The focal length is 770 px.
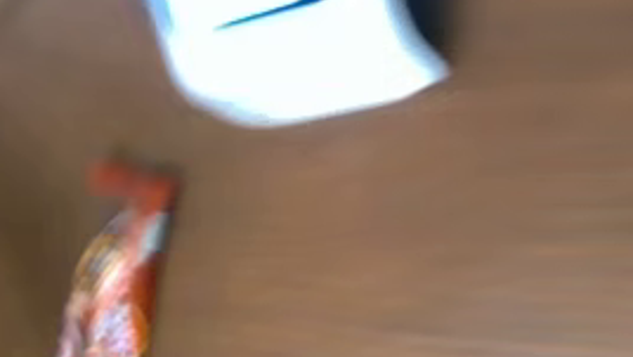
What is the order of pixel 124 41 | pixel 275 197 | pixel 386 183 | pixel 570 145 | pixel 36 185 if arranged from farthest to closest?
1. pixel 36 185
2. pixel 124 41
3. pixel 275 197
4. pixel 386 183
5. pixel 570 145

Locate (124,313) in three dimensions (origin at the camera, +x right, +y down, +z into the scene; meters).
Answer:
(-0.091, 0.064, 0.368)

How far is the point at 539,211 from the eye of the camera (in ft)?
0.940

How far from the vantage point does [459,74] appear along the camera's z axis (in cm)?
30.7

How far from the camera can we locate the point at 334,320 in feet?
1.082

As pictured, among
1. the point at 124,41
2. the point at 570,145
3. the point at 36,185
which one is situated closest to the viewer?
the point at 570,145

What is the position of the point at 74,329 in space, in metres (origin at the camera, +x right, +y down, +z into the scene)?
(-0.114, 0.072, 0.369)

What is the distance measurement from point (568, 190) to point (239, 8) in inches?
5.39

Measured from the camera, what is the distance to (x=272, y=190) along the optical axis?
350 mm

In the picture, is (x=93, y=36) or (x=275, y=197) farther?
(x=93, y=36)

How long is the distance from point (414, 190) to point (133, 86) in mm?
163

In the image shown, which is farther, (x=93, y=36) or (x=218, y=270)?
(x=93, y=36)

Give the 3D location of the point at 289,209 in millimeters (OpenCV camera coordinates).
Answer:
(-11, 14, 345)

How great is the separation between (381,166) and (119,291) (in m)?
0.140

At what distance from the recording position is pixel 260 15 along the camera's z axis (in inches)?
10.89

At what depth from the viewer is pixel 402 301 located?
31.4 centimetres

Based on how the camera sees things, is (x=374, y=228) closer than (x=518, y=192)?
No

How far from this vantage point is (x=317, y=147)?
0.339 m

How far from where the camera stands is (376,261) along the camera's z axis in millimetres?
321

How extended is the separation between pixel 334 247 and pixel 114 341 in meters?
0.120

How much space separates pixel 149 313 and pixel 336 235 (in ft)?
0.363

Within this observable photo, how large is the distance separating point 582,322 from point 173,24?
0.615ft

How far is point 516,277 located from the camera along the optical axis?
11.39 inches
